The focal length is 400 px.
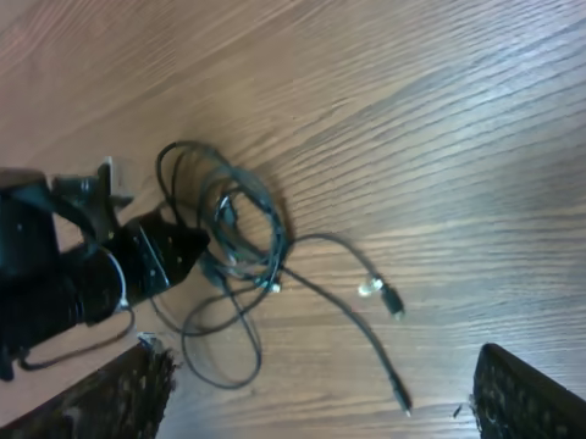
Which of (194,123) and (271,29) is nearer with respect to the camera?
(271,29)

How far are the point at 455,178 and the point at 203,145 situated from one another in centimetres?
26.8

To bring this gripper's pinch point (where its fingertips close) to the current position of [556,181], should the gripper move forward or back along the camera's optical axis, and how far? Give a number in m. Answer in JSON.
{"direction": "forward", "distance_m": 0.178}

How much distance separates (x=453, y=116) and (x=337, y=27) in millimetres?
126

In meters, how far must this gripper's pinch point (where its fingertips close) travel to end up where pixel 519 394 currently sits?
0.042

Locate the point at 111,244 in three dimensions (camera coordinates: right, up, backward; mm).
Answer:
(-150, -21, -344)

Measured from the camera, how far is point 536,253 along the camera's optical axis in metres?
0.289

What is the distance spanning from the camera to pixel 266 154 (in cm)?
40.0

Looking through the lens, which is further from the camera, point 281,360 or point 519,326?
point 281,360

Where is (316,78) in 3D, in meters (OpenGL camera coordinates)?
(0.022, 0.127, -0.355)

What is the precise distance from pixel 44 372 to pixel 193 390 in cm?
37.9

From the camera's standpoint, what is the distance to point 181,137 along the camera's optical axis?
1.496ft

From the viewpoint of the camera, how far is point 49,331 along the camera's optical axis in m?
0.290

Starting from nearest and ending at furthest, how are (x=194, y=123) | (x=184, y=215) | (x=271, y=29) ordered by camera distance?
(x=271, y=29) < (x=194, y=123) < (x=184, y=215)

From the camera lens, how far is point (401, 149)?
1.075 feet

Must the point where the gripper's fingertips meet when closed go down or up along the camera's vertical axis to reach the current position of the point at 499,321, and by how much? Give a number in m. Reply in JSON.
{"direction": "down", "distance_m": 0.050}

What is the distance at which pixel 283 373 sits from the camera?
452 millimetres

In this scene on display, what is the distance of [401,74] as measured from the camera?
315 mm

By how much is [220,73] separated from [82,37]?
22.2cm

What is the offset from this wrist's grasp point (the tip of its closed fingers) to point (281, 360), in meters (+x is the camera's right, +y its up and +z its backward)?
(-0.021, -0.124, -0.355)

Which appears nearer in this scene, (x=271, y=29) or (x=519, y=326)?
(x=519, y=326)

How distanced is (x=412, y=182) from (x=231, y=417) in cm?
38.5

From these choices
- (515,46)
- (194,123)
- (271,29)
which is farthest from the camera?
(194,123)

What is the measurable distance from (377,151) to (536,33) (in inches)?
5.65

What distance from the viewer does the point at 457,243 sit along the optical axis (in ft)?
1.049

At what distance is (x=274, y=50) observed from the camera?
371mm

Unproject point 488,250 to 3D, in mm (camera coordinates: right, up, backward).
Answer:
(159, -25, -307)
